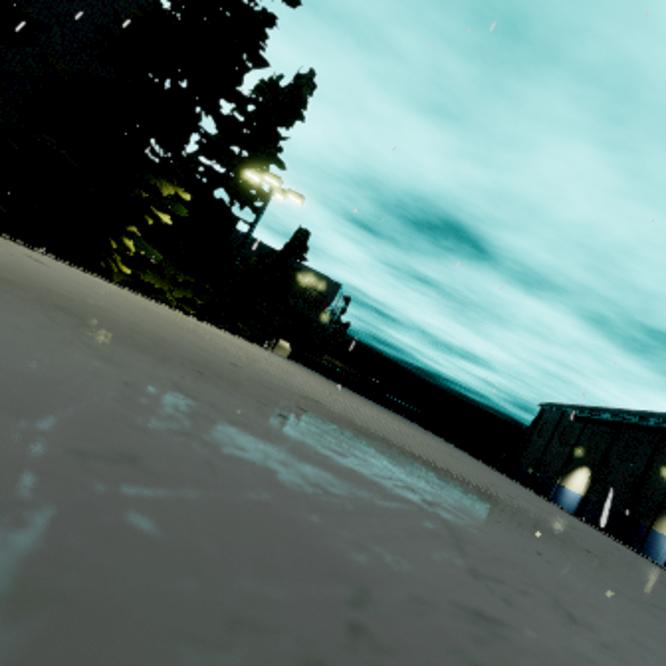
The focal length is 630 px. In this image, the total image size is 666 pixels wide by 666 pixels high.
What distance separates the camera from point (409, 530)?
0.46 meters

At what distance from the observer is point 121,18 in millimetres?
23453

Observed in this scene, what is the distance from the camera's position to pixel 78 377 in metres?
0.44

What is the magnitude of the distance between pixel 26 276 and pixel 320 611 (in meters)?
0.96

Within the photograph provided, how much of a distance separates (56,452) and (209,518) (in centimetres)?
6

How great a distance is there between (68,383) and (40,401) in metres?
0.08

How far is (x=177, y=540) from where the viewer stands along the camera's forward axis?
228 millimetres

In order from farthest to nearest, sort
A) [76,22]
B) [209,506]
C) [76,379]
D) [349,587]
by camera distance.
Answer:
1. [76,22]
2. [76,379]
3. [209,506]
4. [349,587]

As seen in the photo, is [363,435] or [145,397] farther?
[363,435]

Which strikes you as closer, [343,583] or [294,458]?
[343,583]

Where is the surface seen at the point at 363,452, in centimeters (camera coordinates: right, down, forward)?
(5, 17, 88)

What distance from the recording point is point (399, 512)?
52cm

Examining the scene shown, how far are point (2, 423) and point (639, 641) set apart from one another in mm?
456

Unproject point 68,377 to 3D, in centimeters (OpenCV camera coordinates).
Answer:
(-16, 3, 43)

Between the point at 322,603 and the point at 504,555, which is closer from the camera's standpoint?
the point at 322,603

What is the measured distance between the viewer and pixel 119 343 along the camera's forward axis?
756mm

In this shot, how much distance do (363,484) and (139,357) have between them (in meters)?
0.29

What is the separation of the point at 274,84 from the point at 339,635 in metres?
35.2

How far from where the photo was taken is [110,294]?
183cm

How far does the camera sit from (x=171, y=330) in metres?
1.59

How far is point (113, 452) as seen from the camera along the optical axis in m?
0.30

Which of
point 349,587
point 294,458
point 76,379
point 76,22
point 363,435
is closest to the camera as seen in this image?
point 349,587

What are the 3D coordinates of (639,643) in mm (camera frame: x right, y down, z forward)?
(235, 239, 440)
